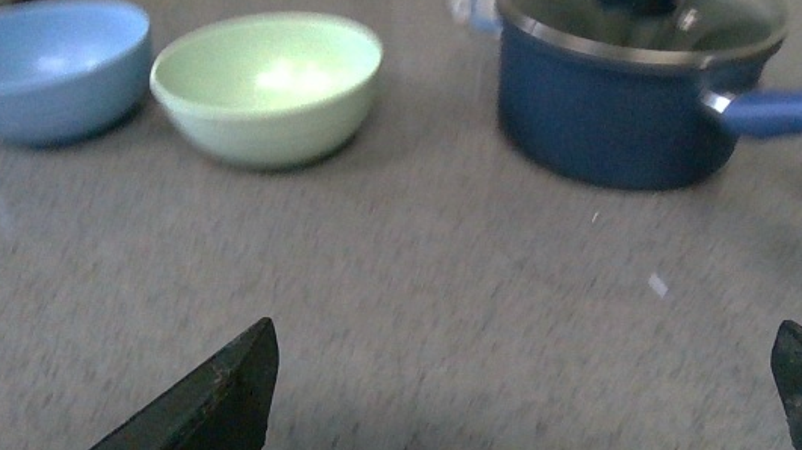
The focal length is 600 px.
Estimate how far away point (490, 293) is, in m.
0.289
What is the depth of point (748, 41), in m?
0.313
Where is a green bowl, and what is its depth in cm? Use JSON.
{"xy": [263, 91], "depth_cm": 41.7}
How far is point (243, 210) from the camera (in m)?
0.337
